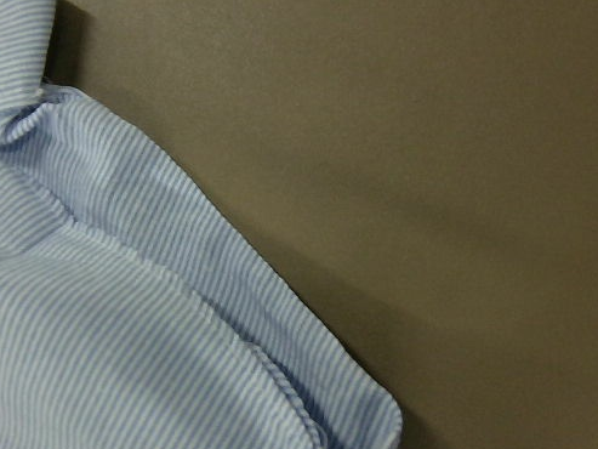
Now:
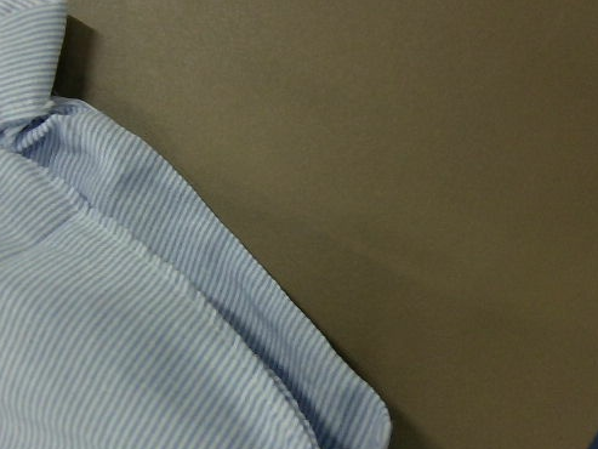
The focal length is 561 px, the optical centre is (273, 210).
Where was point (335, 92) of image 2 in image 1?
[378, 71]
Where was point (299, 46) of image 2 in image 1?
[337, 21]
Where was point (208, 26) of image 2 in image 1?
[236, 2]
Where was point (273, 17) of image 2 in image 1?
out of view
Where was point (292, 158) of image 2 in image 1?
[332, 144]
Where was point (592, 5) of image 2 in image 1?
out of view
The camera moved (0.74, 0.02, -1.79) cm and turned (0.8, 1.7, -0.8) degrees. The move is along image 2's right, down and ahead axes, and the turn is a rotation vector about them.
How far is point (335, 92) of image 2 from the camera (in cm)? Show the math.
In image 1: (378, 71)
Lens distortion: small
Corrected for the turn = (378, 71) rotated by (-0.8, -1.7, 0.8) degrees = (362, 81)
Parallax in x = 362 - 335 = 27 px
Pixels from centre = 362 - 273 = 89 px
Depth = (focal length · move right - pixels from centre · move ahead) / parallax = (561 · 0.74 - 89 · (-1.79)) / 27 = (415.14 - (-159.31)) / 27 = 574.45 / 27 = 21.3 cm
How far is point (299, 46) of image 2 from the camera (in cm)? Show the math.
In image 1: (337, 21)
Lens distortion: small
Corrected for the turn = (337, 21) rotated by (-0.8, -1.7, 0.8) degrees = (322, 31)
Parallax in x = 322 - 299 = 23 px
Pixels from centre = 322 - 273 = 49 px
Depth = (focal length · move right - pixels from centre · move ahead) / parallax = (561 · 0.74 - 49 · (-1.79)) / 23 = (415.14 - (-87.71)) / 23 = 502.85 / 23 = 21.9 cm
